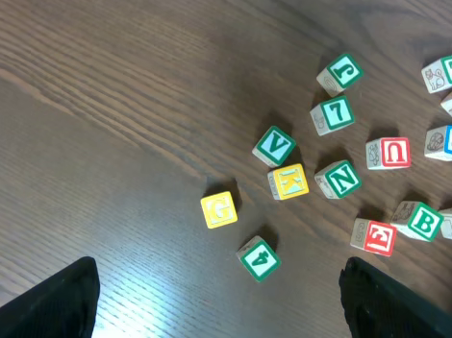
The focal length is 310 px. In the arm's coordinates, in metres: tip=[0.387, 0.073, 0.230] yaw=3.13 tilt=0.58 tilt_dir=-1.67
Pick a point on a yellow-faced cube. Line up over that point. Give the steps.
Yellow-faced cube: at (218, 205)
Going straight down, the gripper lands at: (202, 223)
Error right in the image ~ 0.015 m
Error up in the image ~ 0.020 m
Image right, in the arm's axes = (cos(yaw), sin(yaw)) = (cos(3.13), sin(3.13)) = (-1.000, 0.012)
Image up, in the arm's axes = (-sin(yaw), cos(yaw)) = (-0.012, -1.000)
Move = error right * image right + error up * image up = 0.015 * (-1.000, 0.012) + 0.020 * (-0.012, -1.000) = (-0.015, -0.020) m
Goal = tip + move = (0.387, 0.073) + (-0.015, -0.020) = (0.372, 0.053) m
Length of the move = sqrt((-0.015)**2 + (-0.020)**2) = 0.025 m
Already lined up (within 0.02 m)? 0.025 >= 0.02, so no
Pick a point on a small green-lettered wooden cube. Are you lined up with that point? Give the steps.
Small green-lettered wooden cube: at (257, 255)
Going straight down, the gripper lands at: (202, 223)
Error right in the image ~ 0.052 m
Error up in the image ~ -0.027 m
Image right, in the arm's axes = (cos(yaw), sin(yaw)) = (cos(3.13), sin(3.13)) = (-1.000, 0.012)
Image up, in the arm's axes = (-sin(yaw), cos(yaw)) = (-0.012, -1.000)
Move = error right * image right + error up * image up = 0.052 * (-1.000, 0.012) + (-0.027) * (-0.012, -1.000) = (-0.052, 0.028) m
Goal = tip + move = (0.387, 0.073) + (-0.052, 0.028) = (0.335, 0.101) m
Length of the move = sqrt((-0.052)**2 + 0.028**2) = 0.059 m
Lined up (within 0.02 m)? 0.059 >= 0.02, so no
